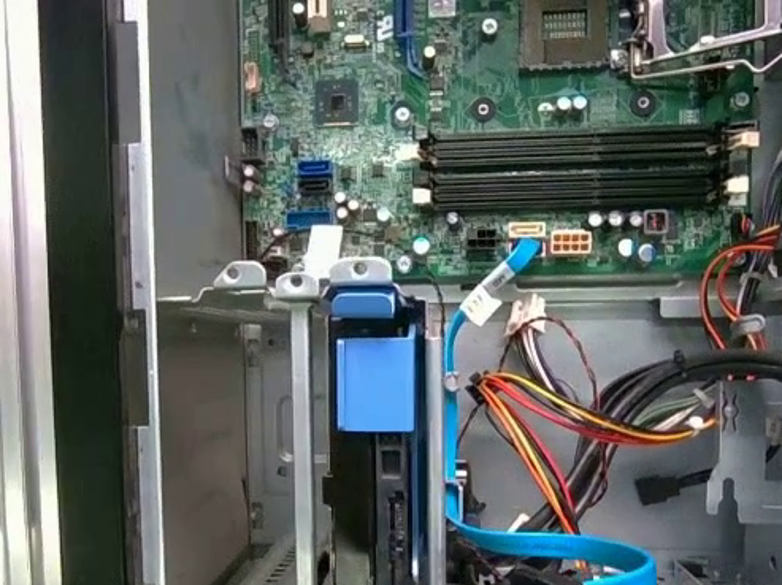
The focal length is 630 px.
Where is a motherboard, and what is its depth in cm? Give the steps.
Pixel: (446, 129)
Edge pixels: (243, 141), (749, 141)
Size in pixels = 749 - 243 = 506 px
Physical size: about 23.4 cm
Depth = focal length * physical size / size in pixels = 630 * 23.4 / 506 = 29.1 cm
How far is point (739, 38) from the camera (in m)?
0.272
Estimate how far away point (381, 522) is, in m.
0.182
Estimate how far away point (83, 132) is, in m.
0.162
